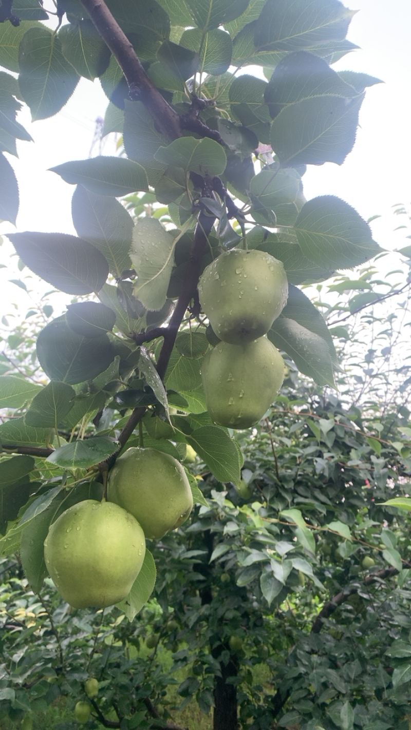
The real width of the green pear at <94, 553> is roughly 3 inches.
The real-world length of the green leaf at <62, 261> comes to approximately 3 inches.
Straight-line distance, the green leaf at <62, 261> to the green pear at <94, 553>: 9 inches.
